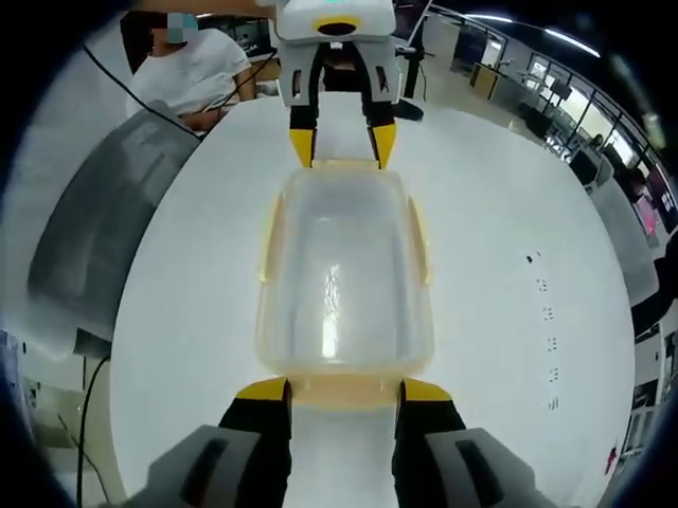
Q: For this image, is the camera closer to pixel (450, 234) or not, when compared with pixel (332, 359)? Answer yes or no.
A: No
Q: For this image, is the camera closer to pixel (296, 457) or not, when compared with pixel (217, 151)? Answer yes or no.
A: Yes
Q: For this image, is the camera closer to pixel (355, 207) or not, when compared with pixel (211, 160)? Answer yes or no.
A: Yes
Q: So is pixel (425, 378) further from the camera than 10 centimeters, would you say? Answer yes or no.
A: Yes
